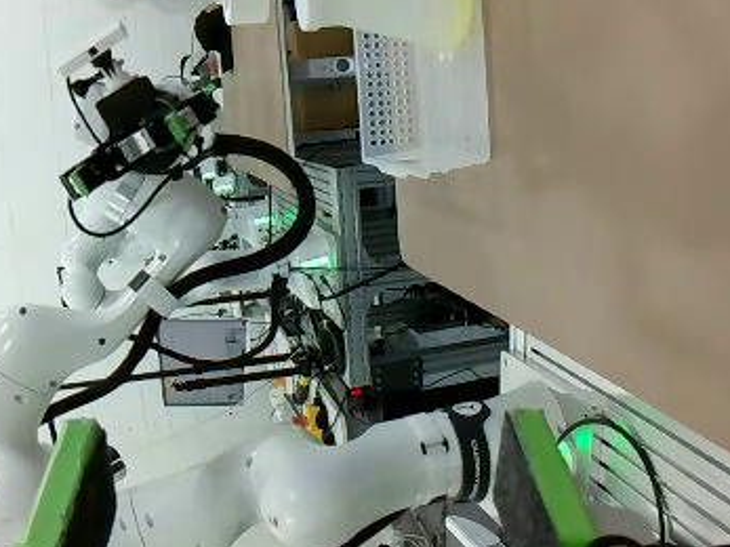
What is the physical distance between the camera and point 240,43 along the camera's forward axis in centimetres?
221.1

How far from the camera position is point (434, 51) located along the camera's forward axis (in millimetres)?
717

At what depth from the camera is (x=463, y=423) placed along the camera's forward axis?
905mm

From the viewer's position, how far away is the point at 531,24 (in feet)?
2.123

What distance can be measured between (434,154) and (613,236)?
0.223 metres

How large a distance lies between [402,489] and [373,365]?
3.877ft

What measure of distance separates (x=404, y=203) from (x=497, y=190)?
276 mm

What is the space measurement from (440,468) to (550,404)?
164mm

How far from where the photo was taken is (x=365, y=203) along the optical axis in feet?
7.018

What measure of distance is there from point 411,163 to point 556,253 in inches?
8.79

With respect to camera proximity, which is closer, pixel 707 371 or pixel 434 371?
pixel 707 371

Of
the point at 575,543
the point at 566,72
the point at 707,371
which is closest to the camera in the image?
the point at 575,543

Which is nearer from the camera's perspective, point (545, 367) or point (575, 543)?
point (575, 543)

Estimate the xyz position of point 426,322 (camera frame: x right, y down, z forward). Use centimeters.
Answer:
(19.9, 16.0, 245.3)

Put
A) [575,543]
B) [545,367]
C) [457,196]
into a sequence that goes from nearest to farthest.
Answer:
[575,543], [457,196], [545,367]

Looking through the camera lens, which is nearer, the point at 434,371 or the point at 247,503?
the point at 247,503

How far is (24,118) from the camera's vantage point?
14.030 ft

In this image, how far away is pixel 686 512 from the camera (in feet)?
2.343

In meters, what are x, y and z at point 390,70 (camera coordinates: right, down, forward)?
(0.034, -0.249, 0.915)

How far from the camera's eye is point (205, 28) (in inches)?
94.55

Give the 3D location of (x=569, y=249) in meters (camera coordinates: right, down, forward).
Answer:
(0.178, -0.020, 0.648)

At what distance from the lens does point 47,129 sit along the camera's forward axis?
4348mm

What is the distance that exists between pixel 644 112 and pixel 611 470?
0.485 metres
